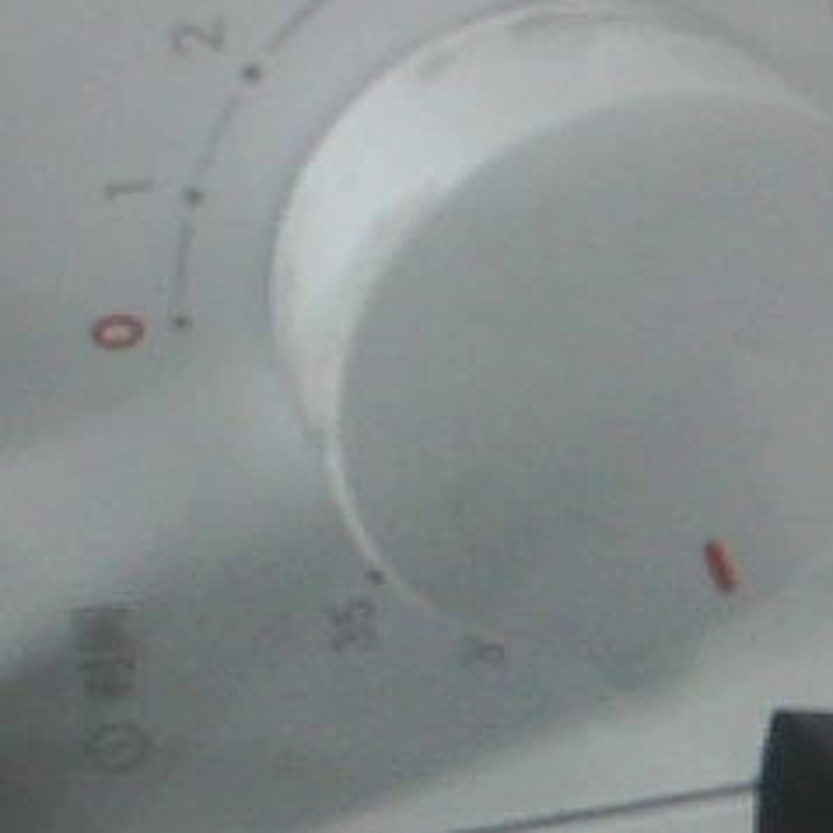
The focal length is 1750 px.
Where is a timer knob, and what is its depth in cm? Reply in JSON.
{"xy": [607, 351], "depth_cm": 9.4}
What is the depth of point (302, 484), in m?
0.112
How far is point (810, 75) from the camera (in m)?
0.104
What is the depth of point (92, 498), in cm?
11.0
